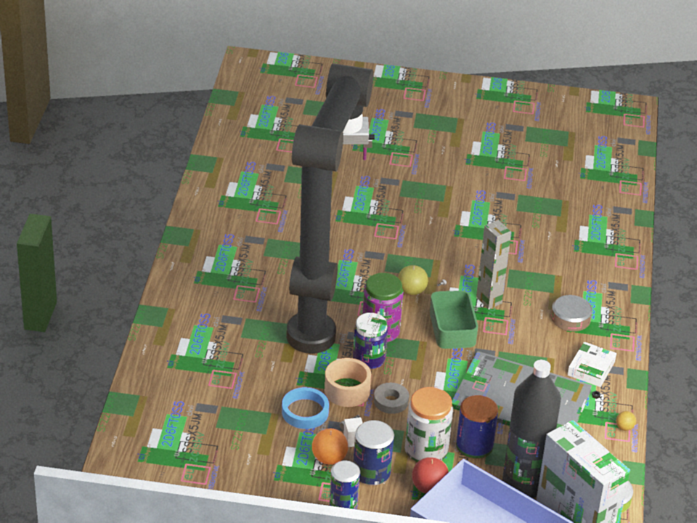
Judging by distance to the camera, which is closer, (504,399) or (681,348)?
(504,399)

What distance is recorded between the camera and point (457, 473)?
3.71m

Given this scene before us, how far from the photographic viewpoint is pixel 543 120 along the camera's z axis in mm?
4677

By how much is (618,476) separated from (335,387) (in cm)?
64.0

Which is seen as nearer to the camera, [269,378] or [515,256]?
[269,378]

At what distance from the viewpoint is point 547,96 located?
4752 millimetres

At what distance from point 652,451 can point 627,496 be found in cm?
131.5

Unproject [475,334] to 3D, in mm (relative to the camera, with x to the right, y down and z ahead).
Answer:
(265, 152, 4033)

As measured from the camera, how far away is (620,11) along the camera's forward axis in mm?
6189

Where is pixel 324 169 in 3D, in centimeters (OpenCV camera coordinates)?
(-4.5, -17.6, 370.2)

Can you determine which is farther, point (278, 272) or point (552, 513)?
point (278, 272)

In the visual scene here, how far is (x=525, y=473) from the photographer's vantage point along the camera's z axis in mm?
3686

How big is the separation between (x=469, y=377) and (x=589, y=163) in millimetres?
818

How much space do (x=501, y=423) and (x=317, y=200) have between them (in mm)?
588

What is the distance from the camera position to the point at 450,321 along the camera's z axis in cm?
410.4

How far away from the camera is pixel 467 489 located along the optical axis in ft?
12.26

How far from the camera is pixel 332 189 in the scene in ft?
14.55
